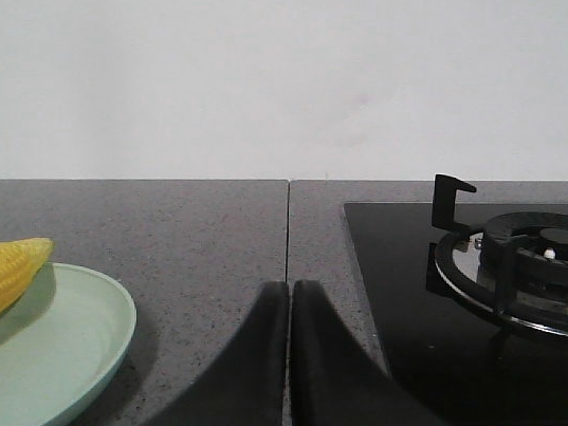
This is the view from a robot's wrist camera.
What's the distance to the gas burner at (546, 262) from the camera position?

0.357 meters.

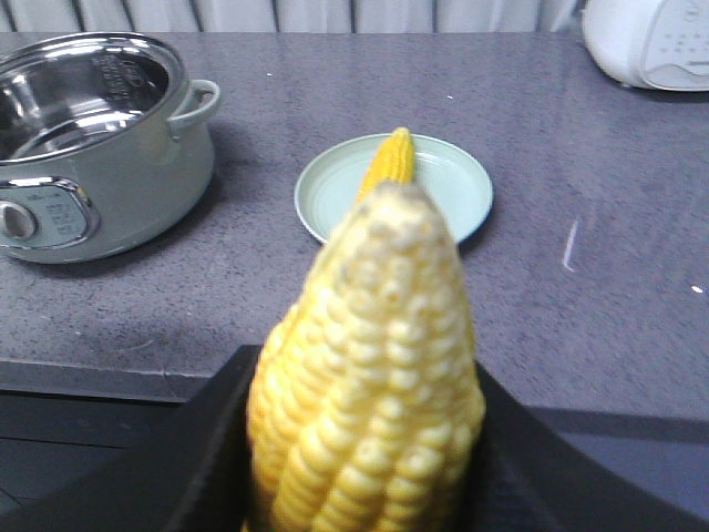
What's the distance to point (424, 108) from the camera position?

0.708 meters.

